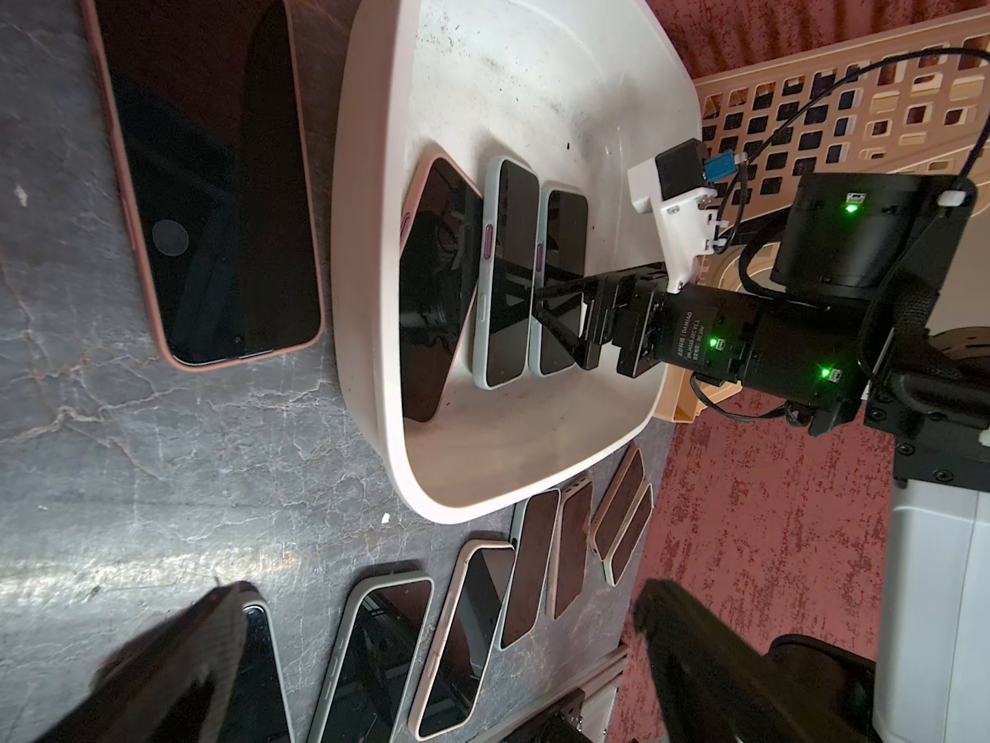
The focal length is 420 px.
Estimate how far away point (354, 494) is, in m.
0.262
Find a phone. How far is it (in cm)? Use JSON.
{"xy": [192, 58], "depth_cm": 16.1}
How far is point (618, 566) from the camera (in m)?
0.622
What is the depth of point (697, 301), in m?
0.266
